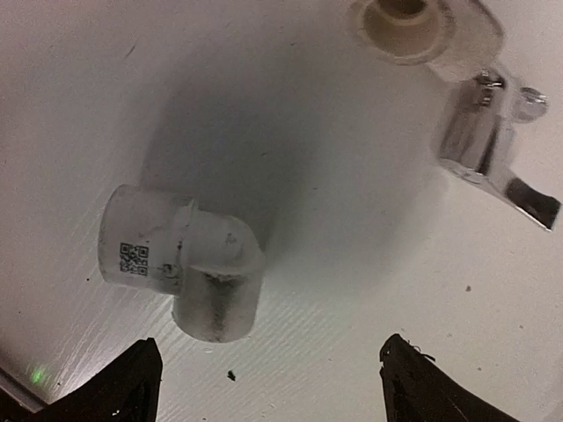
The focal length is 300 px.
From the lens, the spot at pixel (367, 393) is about 16.3 cm away.
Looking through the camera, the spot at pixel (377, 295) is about 14.3 cm away.
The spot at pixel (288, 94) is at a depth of 11.5 cm.
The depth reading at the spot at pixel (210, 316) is 9.7 cm.
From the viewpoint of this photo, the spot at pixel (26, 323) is 13.0 cm away.
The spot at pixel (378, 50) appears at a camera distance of 8.8 cm.
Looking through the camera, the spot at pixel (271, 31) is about 10.8 cm away.
